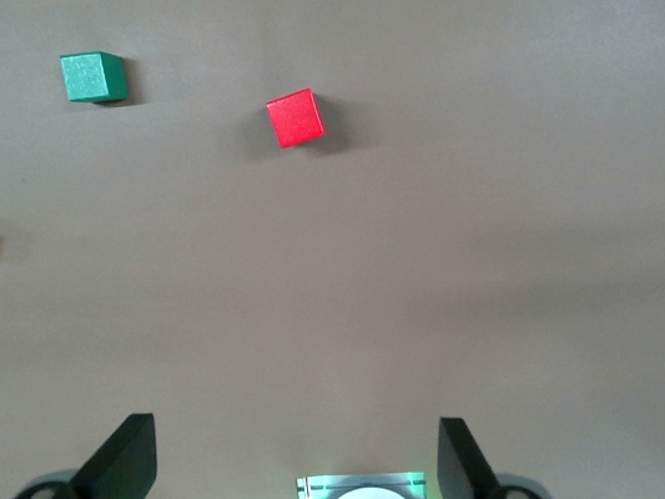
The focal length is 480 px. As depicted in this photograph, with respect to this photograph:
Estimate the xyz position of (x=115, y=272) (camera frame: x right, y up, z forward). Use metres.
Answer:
(-0.294, -0.031, 0.652)

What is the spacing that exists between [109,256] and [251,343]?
0.225m

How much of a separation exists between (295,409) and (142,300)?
265 mm

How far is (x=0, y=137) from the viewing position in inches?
24.03

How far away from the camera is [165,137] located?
1.988ft

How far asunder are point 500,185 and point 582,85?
0.488ft

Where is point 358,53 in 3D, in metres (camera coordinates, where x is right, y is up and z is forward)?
(0.031, 0.234, 0.575)

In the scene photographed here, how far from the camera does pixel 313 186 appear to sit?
0.617m

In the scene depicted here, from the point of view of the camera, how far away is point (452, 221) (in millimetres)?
623

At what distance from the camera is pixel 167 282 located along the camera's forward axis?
65.4cm

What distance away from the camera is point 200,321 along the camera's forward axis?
2.189 ft

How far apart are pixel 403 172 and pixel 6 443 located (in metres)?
0.714

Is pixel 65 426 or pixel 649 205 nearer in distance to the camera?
pixel 649 205

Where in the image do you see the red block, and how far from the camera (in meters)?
(295, 117), 0.547 meters

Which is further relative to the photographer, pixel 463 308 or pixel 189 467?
pixel 189 467

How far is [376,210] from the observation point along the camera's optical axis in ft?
2.040

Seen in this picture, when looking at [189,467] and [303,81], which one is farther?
[189,467]

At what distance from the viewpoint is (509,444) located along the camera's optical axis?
2.309 ft
